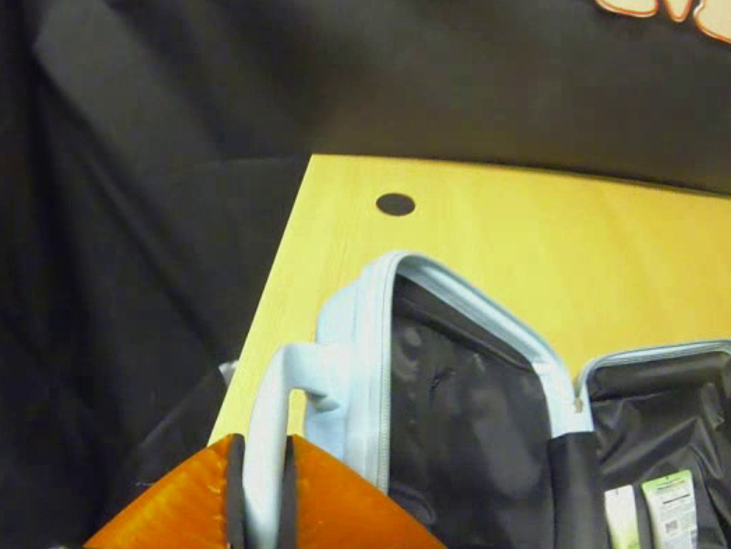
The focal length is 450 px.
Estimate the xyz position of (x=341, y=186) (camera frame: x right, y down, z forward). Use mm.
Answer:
(-35, -160, 699)

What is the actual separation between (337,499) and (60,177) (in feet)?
2.36

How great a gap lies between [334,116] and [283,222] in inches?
9.36

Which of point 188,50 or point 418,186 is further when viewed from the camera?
point 418,186

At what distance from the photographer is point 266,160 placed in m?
0.68

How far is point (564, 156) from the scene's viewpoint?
658mm

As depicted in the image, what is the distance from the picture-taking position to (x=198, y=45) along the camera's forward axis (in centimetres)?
51.9

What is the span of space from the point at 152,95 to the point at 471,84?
1.562 ft

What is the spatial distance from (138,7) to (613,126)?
0.74 m

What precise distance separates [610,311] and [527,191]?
0.939 ft

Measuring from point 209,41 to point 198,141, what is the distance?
0.620 feet

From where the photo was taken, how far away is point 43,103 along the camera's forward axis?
51.4cm

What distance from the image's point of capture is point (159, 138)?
62.4 centimetres

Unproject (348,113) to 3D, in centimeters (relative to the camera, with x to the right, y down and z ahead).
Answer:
(-1.7, -27.1, 62.5)

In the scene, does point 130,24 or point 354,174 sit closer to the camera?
point 130,24

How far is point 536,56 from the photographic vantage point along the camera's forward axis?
52.6cm

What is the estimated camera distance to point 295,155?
0.68 meters

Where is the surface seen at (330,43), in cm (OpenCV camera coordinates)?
(-3.3, -35.8, 53.6)

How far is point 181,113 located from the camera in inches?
23.57

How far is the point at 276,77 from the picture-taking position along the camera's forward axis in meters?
0.57
